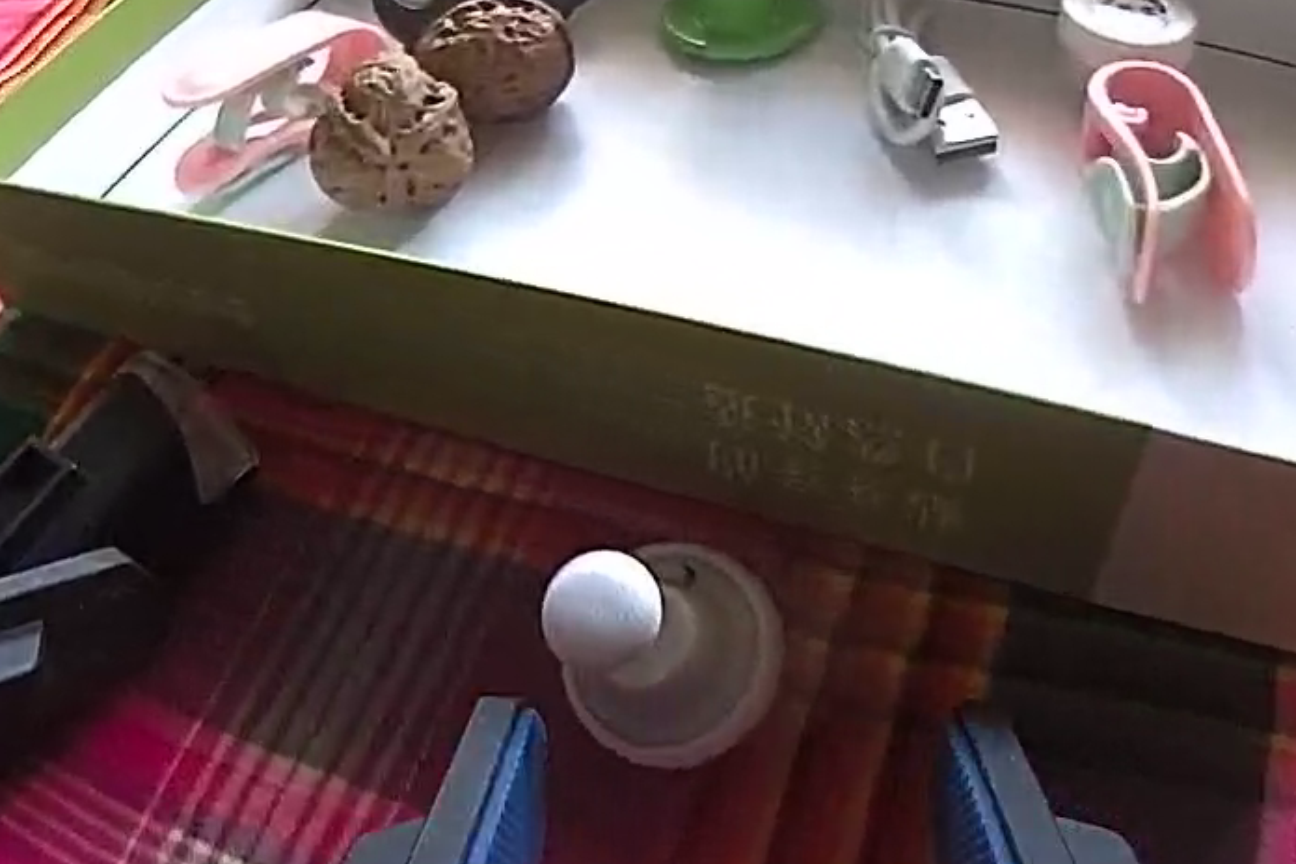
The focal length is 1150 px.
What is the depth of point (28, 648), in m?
0.119
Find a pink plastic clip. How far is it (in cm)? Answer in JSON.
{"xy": [1164, 172], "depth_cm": 17.6}
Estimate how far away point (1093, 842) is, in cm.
9.1
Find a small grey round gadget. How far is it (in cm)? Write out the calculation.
Position in the image: (667, 643)
Edge pixels: (566, 689), (775, 608)
Span in the image = √((775 - 566)² + (689 - 608)²) = 224 px
True span ≈ 2.5 cm
Depth = focal length · true span / span in the image = 1150 · 2.5 / 224 = 12.8 cm
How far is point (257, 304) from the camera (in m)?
0.156
